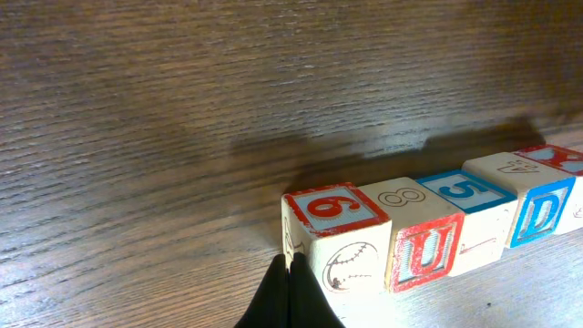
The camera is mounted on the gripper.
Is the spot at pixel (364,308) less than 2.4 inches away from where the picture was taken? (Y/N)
N.
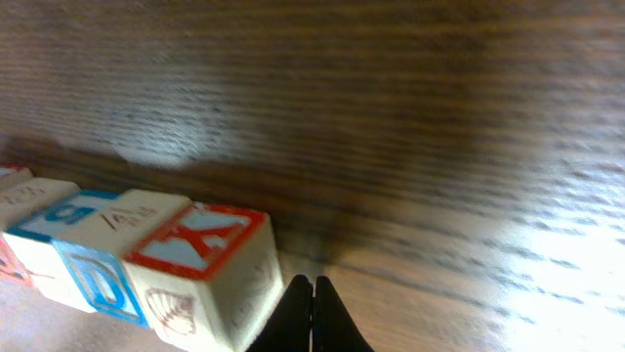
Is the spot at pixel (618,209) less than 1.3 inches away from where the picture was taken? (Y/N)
N.
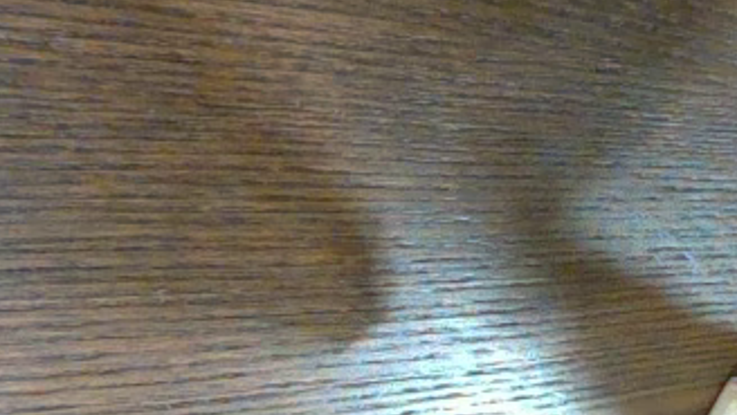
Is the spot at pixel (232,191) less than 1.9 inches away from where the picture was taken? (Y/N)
N.
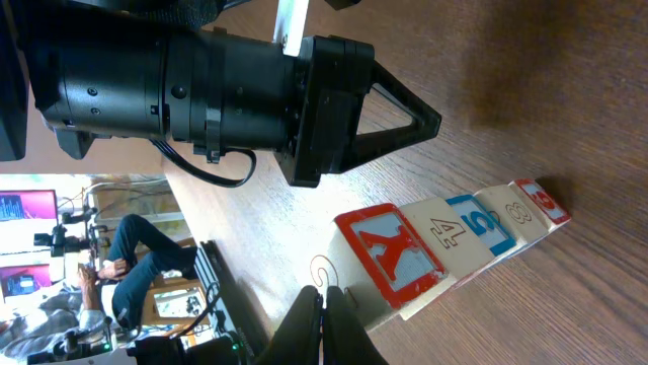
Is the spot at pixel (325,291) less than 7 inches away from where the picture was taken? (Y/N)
Y.
